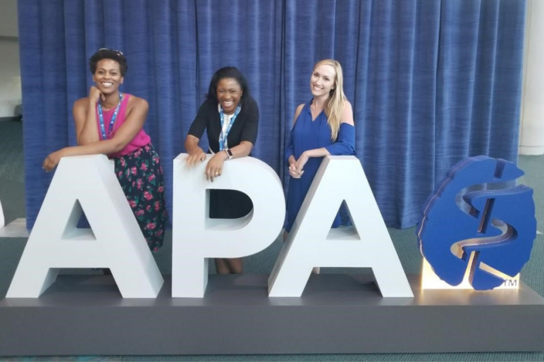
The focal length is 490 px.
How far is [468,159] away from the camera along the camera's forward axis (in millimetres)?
1782

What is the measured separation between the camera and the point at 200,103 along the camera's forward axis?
356 cm

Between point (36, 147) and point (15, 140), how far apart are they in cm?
539

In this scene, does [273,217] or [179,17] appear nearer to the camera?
[273,217]

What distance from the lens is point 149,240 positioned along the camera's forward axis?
2.19m

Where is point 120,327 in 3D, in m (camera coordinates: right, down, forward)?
(-0.54, 0.52, 1.73)

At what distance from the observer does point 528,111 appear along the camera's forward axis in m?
7.05

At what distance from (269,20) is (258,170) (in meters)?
1.97

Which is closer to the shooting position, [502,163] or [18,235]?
[502,163]

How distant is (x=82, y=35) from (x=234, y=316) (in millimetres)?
2518

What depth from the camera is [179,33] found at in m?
3.36

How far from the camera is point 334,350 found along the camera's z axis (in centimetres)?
179

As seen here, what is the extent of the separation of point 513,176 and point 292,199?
0.97m

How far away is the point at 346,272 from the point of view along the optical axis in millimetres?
2801

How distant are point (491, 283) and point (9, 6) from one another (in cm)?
1035

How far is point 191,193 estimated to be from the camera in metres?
1.74

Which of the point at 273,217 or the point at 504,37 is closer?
the point at 273,217

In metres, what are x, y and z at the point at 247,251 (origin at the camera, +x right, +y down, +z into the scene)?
(-0.09, 0.26, 1.79)

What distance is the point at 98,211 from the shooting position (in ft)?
5.72

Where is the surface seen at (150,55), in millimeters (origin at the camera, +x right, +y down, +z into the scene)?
(-861, -892, 3449)

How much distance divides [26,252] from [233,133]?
2.96ft
